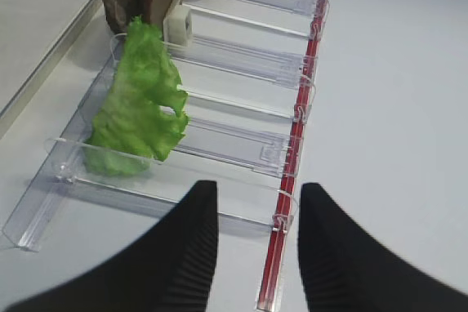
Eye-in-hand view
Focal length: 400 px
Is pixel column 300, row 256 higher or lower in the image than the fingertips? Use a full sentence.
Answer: Pixel column 300, row 256 is lower in the image.
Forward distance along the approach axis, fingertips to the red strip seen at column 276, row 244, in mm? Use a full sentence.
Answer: Along the gripper's pointing direction, the red strip seen at column 276, row 244 lies ahead of the fingertips by 134 mm.
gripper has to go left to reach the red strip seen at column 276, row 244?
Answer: No.
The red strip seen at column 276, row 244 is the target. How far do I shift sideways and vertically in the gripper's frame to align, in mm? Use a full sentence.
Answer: To line the gripper up with the red strip seen at column 276, row 244 in its own frame, it should move 11 mm right and 125 mm down.
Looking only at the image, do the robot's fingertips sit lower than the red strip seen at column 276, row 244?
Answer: No.
